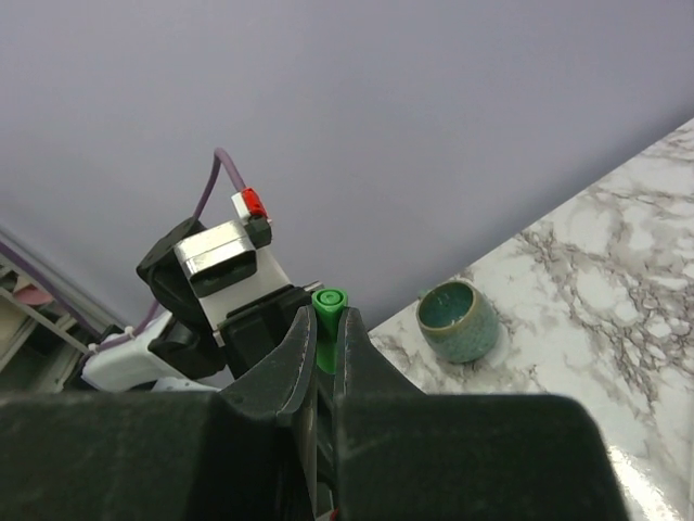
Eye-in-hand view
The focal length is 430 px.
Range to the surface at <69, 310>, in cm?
Maybe 67.8 cm.
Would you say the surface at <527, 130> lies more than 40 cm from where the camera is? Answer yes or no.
Yes
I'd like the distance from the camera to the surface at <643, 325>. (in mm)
507 mm from the camera.
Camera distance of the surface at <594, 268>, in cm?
It's about 60.2 cm away.
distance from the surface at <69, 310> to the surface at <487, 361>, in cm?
Looks like 65.2 cm.
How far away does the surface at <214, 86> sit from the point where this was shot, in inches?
Estimated at 22.8 in.
